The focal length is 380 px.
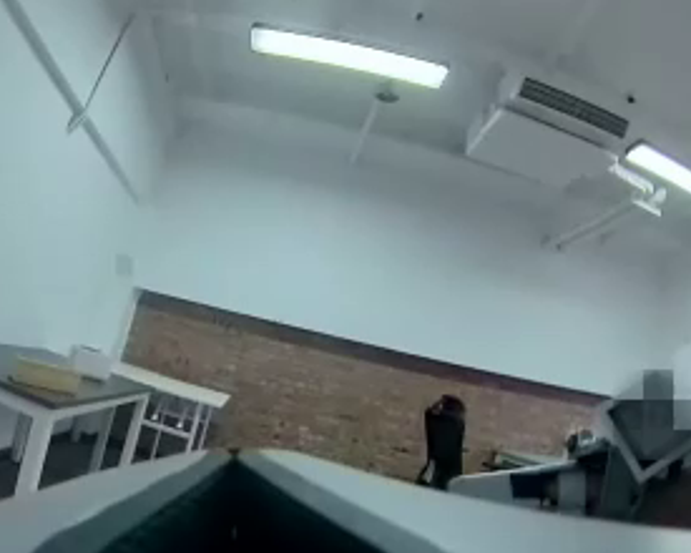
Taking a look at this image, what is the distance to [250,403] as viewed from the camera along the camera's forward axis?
9.724ft

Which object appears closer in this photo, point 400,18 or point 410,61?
point 410,61

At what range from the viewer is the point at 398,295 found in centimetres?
333.6

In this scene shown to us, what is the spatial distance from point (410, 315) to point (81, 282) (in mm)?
2626

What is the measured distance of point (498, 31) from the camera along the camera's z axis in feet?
7.735

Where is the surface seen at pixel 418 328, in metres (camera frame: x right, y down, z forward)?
(0.625, 0.434, 3.318)

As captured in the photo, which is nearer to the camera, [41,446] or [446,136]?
[41,446]

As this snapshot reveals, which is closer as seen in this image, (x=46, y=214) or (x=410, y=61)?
(x=46, y=214)

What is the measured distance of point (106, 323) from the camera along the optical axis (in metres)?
2.605

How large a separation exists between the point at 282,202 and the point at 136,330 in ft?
5.618

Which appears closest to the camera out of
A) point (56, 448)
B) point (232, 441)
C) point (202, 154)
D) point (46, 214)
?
point (46, 214)

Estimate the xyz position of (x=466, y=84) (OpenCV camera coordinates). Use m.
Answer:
(0.947, -1.402, 2.731)

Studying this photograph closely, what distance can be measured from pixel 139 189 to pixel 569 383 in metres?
4.260

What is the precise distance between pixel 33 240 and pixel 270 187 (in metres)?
2.088

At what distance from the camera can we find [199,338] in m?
2.986

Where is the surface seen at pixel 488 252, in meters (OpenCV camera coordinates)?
(1.341, -0.218, 3.633)

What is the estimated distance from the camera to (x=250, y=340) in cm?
307.9

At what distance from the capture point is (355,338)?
10.406 ft

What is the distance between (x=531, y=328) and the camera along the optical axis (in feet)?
11.728

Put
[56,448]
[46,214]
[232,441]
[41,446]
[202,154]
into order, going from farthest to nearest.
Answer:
[202,154], [232,441], [56,448], [46,214], [41,446]

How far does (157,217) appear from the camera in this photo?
9.828 feet

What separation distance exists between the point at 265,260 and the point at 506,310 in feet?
7.316

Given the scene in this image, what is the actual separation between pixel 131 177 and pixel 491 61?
2.782 metres
